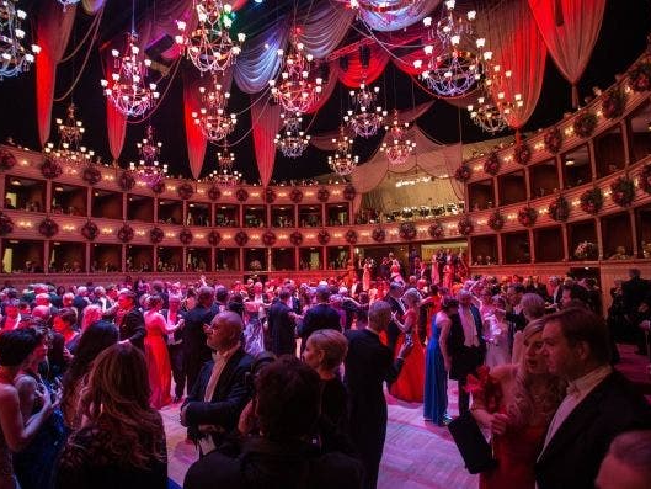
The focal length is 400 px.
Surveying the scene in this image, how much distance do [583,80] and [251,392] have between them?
1586 cm

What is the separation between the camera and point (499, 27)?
12764 mm

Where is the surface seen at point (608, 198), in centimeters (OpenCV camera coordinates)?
(822, -133, 1230)

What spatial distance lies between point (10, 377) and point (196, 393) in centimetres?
101

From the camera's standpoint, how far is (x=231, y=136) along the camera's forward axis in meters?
21.0

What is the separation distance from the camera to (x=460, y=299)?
4.80m

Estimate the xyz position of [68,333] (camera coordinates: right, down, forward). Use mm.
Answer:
(-2782, 958, 4193)

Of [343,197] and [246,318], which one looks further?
[343,197]

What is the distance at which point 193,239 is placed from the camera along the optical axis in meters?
20.7

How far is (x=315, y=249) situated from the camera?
24446 millimetres

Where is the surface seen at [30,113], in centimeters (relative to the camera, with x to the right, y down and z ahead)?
(-1135, -501, 1481)

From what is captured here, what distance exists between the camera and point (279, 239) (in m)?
22.6

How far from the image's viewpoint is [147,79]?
1743 centimetres

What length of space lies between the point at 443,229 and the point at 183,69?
13597 millimetres

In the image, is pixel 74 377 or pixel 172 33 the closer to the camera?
pixel 74 377

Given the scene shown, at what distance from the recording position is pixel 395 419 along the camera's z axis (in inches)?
198

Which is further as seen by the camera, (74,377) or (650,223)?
(650,223)

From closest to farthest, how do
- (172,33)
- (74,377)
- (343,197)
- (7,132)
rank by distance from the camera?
(74,377)
(172,33)
(7,132)
(343,197)

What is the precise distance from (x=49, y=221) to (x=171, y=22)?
974 centimetres

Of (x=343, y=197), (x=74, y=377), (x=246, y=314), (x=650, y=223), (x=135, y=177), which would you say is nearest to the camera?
(x=74, y=377)

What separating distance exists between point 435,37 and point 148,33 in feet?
26.4

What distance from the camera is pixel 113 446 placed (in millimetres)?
1372

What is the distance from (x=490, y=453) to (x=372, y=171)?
796 inches
